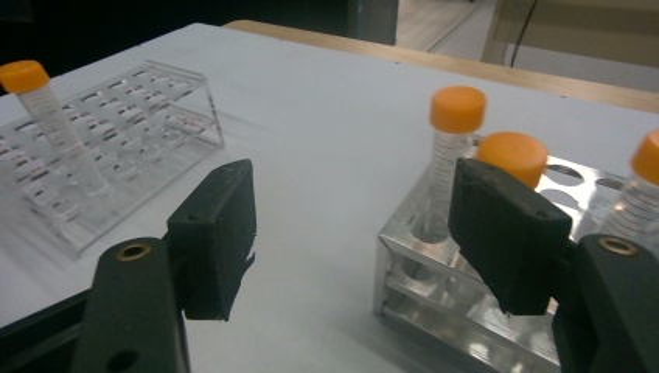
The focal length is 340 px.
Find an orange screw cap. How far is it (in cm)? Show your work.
Pixel: (24, 76)
Endpoints: (24, 61), (24, 92)
Size in the image = 92 - 61 = 31 px
Physical size: about 1.8 cm
Distance from the camera = focal length * physical size / size in the image = 340 * 1.8 / 31 = 19.7 cm
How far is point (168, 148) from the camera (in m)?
0.28
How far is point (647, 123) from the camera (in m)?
0.33
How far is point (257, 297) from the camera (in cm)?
21.1
